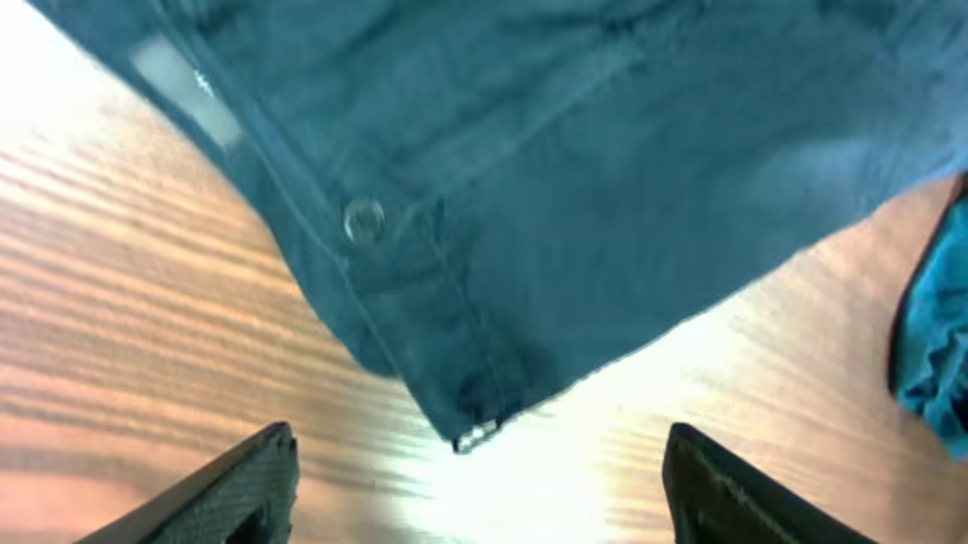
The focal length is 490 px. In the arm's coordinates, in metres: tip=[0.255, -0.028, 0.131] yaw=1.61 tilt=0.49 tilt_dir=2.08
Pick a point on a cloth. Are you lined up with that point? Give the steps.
Cloth: at (530, 168)
Going straight down, the gripper lands at: (350, 283)
Gap right in the picture ≈ 0.083 m
Gap up in the picture ≈ 0.049 m
Picture right, in the arm's axes = (cos(yaw), sin(yaw)) = (cos(1.61), sin(1.61)) = (-0.039, 0.999)
Picture up, in the arm's axes = (-sin(yaw), cos(yaw)) = (-0.999, -0.039)
Move = gap right × picture right + gap up × picture up = 0.083 × (-0.039, 0.999) + 0.049 × (-0.999, -0.039) = (-0.052, 0.081) m
New position = tip + move = (0.255, -0.028) + (-0.052, 0.081) = (0.203, 0.053) m
Distance to move = √((-0.052)² + 0.081²) = 0.096 m
Lined up (within 0.02 m)? 0.096 ≥ 0.02, so no
